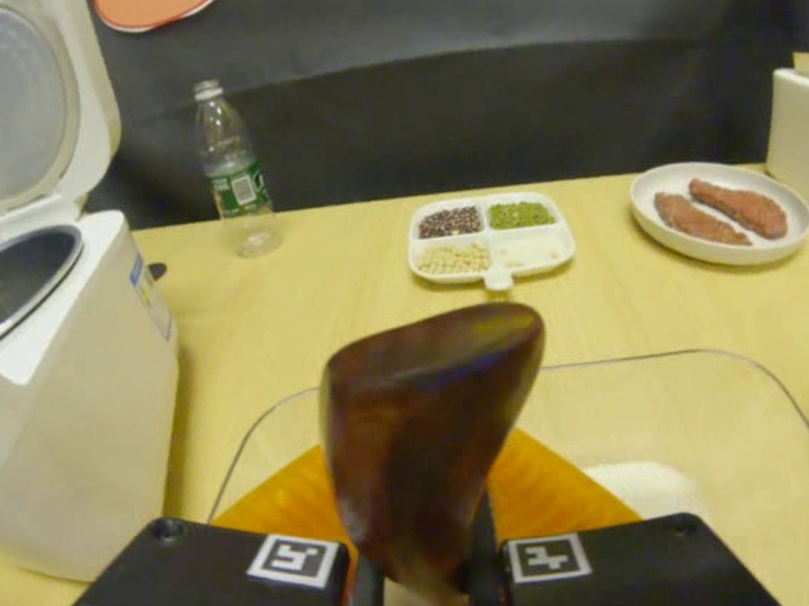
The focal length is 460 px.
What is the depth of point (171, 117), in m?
0.615
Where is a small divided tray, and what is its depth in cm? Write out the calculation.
Location: (502, 254)
Edge pixels: (407, 241), (574, 241)
Size in the image = 574 - 407 = 167 px
True size: about 16.8 cm
Depth = focal length * true size / size in the image = 460 * 16.8 / 167 = 46.3 cm
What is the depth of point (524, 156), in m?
0.657
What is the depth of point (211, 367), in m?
0.345
